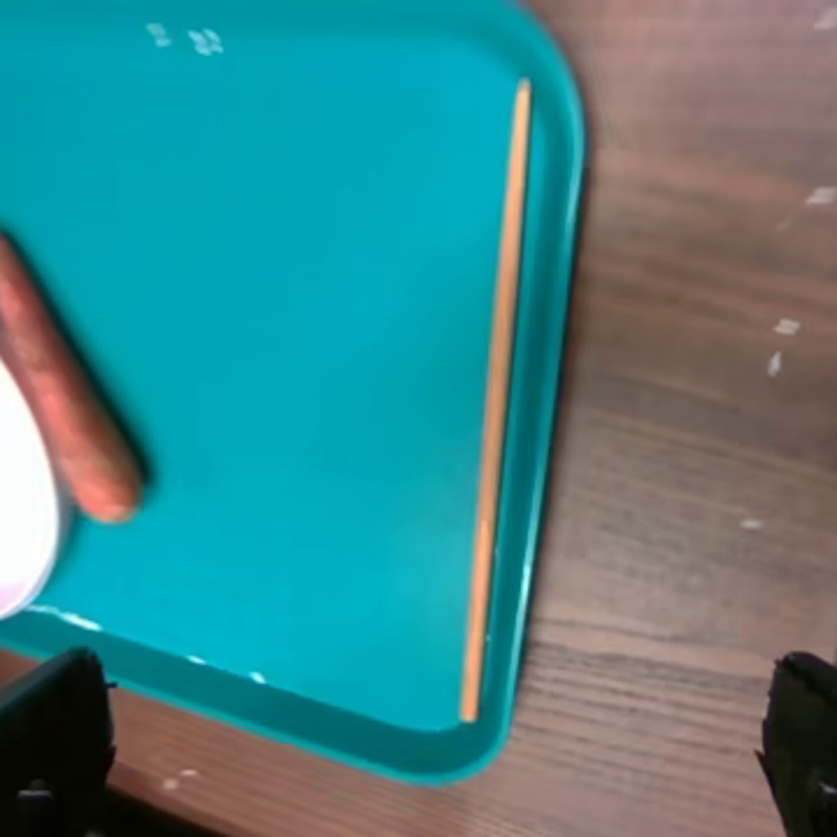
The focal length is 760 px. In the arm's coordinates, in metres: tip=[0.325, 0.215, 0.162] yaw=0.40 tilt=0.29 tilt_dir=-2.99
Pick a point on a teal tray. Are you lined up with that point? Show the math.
Teal tray: pixel (233, 154)
Going straight down, the gripper lands at: (585, 346)
Gap right in the image ≈ -0.127 m
Gap up in the image ≈ 0.059 m
Image right, in the arm's axes = (cos(yaw), sin(yaw)) = (cos(0.40), sin(0.40)) = (0.921, 0.389)
Image up, in the arm's axes = (-sin(yaw), cos(yaw)) = (-0.389, 0.921)
Move = gap right × image right + gap up × image up = -0.127 × (0.921, 0.389) + 0.059 × (-0.389, 0.921) = (-0.140, 0.005) m
Goal = tip + move = (0.325, 0.215) + (-0.140, 0.005) = (0.185, 0.220) m
Distance to move = √((-0.140)² + 0.005²) = 0.140 m
Lined up (within 0.02 m)? 0.140 ≥ 0.02, so no
